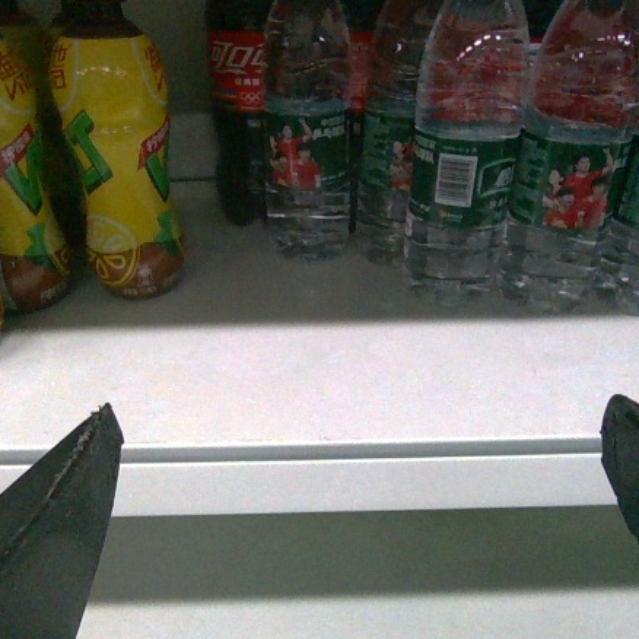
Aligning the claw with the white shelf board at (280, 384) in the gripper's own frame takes 1.9 centimeters left and 13.9 centimeters down.
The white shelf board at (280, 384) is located 23.6 centimeters from the end effector's fingertips.
